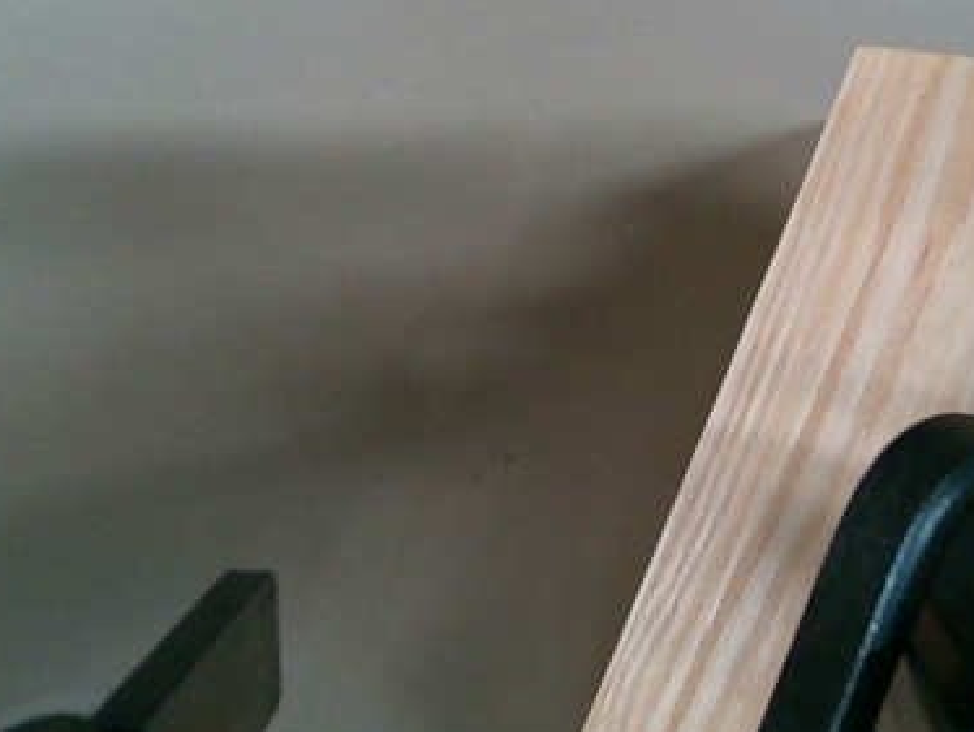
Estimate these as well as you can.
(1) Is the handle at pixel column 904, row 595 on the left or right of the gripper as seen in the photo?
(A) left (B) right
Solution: B
